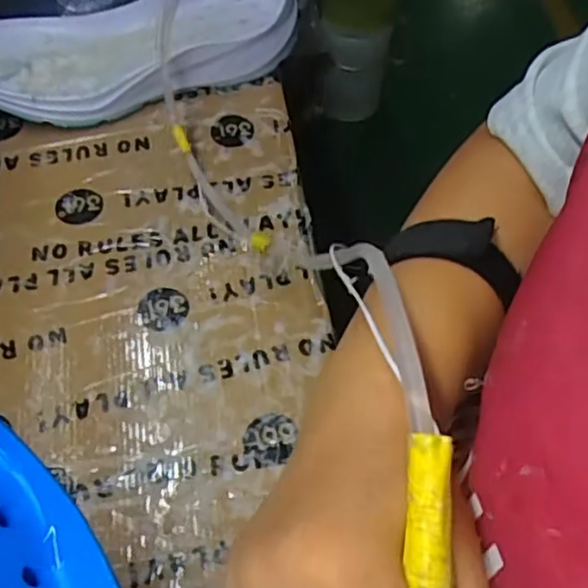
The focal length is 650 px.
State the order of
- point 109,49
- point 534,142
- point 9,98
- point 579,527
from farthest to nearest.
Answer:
point 109,49, point 9,98, point 534,142, point 579,527

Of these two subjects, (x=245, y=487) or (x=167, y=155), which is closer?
(x=245, y=487)

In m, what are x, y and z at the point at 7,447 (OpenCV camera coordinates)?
(-0.108, 0.058, 0.240)

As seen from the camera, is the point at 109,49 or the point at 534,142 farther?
the point at 109,49

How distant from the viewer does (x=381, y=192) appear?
1176mm

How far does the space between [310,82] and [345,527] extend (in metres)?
0.632

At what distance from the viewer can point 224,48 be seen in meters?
0.527

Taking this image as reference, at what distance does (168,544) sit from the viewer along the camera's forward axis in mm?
361

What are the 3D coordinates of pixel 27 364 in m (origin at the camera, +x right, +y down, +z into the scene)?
(-0.172, 0.046, 0.416)

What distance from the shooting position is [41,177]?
0.499 m

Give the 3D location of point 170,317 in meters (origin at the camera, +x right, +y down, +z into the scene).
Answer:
(-0.083, 0.016, 0.437)

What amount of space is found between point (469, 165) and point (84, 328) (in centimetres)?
26.3

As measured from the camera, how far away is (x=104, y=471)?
381mm

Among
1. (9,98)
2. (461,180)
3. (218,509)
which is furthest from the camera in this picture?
(9,98)

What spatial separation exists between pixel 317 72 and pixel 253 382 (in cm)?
42.2

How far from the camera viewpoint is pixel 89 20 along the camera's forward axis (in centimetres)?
55.0

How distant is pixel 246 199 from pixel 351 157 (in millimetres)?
652

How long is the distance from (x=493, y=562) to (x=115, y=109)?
0.444m

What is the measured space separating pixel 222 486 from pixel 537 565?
235 millimetres

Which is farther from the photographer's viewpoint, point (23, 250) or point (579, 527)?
point (23, 250)

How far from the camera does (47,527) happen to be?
231 mm

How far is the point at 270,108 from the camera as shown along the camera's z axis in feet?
1.773

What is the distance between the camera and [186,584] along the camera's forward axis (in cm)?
34.8
